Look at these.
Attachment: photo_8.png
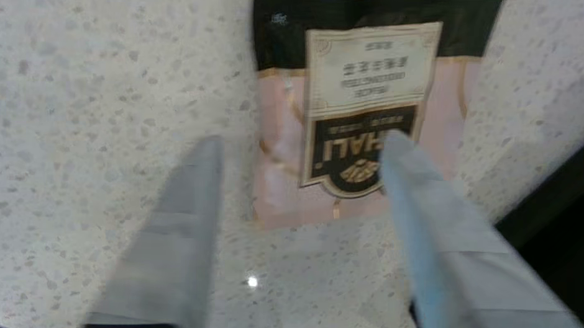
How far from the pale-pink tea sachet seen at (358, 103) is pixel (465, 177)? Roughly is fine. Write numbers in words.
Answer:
seventy-one millimetres
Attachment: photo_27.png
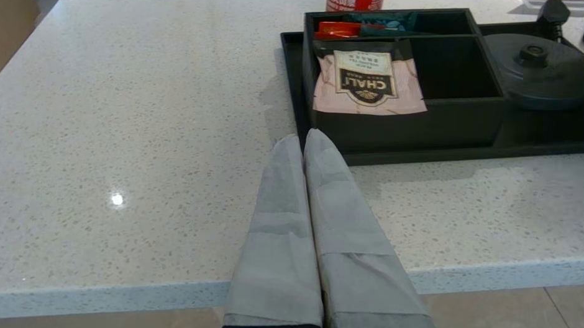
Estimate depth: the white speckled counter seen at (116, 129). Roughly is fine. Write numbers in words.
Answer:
four hundred four millimetres
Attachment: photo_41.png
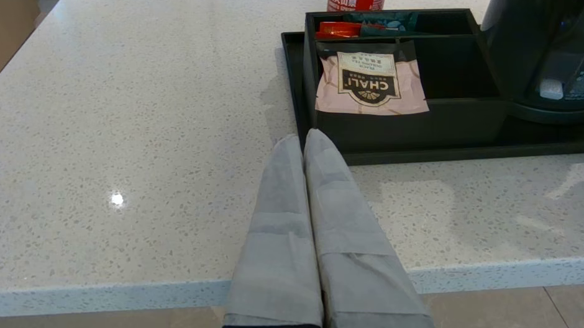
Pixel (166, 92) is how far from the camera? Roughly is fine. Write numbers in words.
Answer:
four hundred forty-nine millimetres
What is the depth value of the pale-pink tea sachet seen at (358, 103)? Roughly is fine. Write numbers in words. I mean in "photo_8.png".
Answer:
one hundred fifty-one millimetres
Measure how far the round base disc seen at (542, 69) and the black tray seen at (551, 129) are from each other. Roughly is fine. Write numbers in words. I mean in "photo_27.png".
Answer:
eighty-six millimetres
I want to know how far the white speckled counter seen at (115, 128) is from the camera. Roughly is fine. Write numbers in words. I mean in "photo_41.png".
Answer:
four hundred four millimetres
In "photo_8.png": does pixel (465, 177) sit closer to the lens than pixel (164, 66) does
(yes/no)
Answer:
no
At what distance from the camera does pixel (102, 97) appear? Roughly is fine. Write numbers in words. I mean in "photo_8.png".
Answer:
one hundred twenty-nine millimetres
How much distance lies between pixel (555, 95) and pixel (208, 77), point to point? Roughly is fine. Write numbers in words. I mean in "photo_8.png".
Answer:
one hundred forty-nine millimetres
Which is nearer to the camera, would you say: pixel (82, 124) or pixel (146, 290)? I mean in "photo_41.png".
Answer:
pixel (146, 290)
